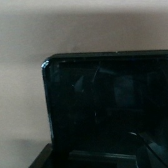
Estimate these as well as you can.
Depth reading at the long slim black phone at [112, 125]?
(1) 23.0 centimeters
(2) 13.2 centimeters
=> (2) 13.2 centimeters
Which of these two is further from the camera: the spot at pixel [95, 110], the spot at pixel [45, 113]?
(1) the spot at pixel [45, 113]
(2) the spot at pixel [95, 110]
=> (1) the spot at pixel [45, 113]
Compute the depth of the spot at pixel [116, 59] in camera coordinates.
(1) 12.0 centimeters
(2) 25.0 centimeters
(3) 5.7 centimeters
=> (1) 12.0 centimeters
How far is the long slim black phone at [112, 125] to the spot at pixel [116, 59]?
(1) 2.2 centimeters
(2) 3.7 centimeters
=> (2) 3.7 centimeters
From this vantage point, how far off is the spot at pixel [74, 104]?
(1) 13.3 centimeters
(2) 20.5 centimeters
=> (1) 13.3 centimeters
Next, the distance between the spot at pixel [45, 113] and the spot at pixel [112, 44].
(1) 5.9 centimeters
(2) 12.5 centimeters
(3) 26.5 centimeters
=> (1) 5.9 centimeters
How far is the spot at pixel [75, 167] from where the picture was taken?
(1) 20.8 centimeters
(2) 14.5 centimeters
(3) 29.8 centimeters
(4) 42.6 centimeters
=> (2) 14.5 centimeters
